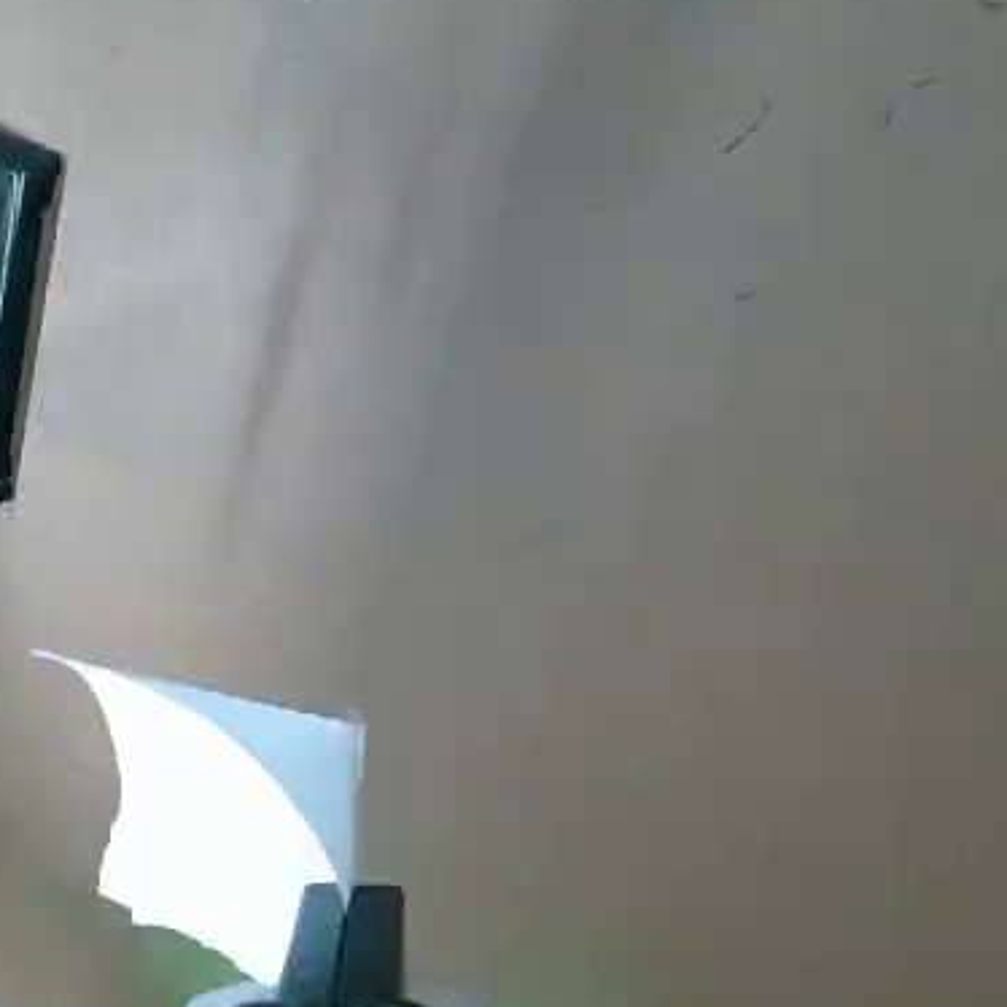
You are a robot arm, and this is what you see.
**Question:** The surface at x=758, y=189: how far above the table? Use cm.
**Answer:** Its height is 0.0cm.

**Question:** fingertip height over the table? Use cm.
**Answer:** I'd estimate 32.0cm.

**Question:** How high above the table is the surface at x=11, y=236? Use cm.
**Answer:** It's 1.8cm up.

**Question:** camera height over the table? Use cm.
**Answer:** The camera is at 42.6cm.

